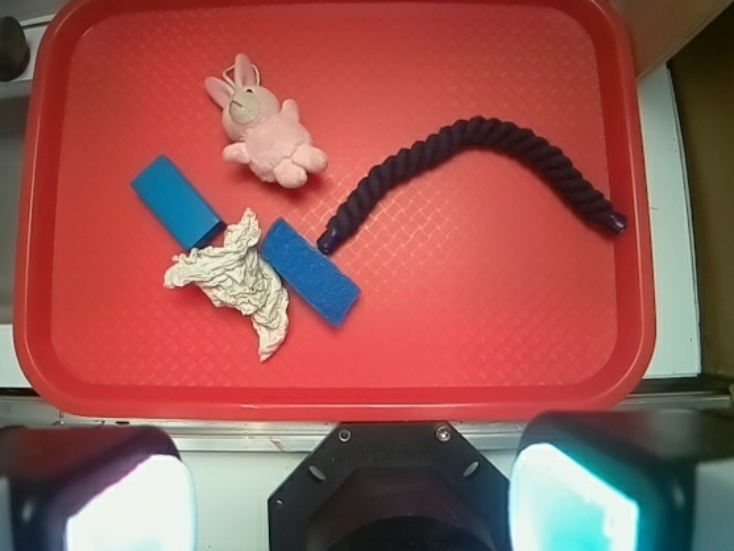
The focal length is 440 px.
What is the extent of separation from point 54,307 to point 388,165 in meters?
0.252

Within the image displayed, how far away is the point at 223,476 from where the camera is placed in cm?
27.9

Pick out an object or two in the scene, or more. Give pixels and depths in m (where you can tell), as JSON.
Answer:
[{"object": "block", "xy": [177, 202], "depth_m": 0.282}, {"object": "navy rope", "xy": [475, 135]}, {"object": "cloth", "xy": [239, 278], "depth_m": 0.258}, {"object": "pink bunny", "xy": [266, 125], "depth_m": 0.273}, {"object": "blue sponge", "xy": [311, 269], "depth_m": 0.277}]

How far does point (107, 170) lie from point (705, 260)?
16.97 inches

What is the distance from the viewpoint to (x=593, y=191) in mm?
296

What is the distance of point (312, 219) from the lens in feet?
0.967

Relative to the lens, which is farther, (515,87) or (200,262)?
(515,87)

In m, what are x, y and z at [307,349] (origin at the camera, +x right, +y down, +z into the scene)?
(-0.039, 0.049, 0.285)

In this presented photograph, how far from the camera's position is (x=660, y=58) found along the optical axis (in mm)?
297

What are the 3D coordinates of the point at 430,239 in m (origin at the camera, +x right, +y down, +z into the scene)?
(0.043, -0.024, 0.298)

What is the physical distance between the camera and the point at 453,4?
321 mm

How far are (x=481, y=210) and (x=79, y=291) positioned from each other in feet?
0.932

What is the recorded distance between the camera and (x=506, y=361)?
0.292 metres

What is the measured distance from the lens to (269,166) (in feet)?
0.901

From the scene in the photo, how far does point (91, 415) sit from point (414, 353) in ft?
0.725

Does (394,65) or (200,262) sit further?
(394,65)

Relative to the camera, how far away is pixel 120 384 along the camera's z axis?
28.0cm

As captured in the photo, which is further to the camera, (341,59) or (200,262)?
(341,59)
